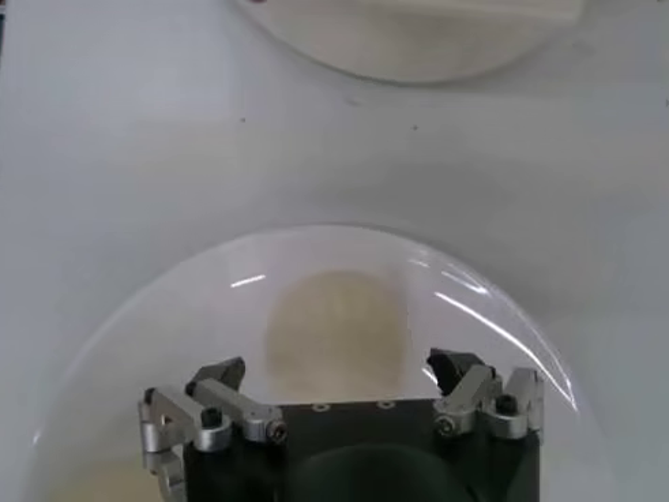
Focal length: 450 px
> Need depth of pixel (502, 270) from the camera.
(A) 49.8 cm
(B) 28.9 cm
B
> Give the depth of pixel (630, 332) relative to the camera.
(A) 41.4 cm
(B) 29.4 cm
B
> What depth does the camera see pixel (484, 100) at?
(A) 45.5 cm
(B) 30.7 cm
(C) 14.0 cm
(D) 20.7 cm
B
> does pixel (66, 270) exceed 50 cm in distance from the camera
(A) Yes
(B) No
B
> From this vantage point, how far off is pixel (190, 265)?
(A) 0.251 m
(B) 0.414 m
A
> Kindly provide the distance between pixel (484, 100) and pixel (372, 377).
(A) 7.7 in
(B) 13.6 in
A
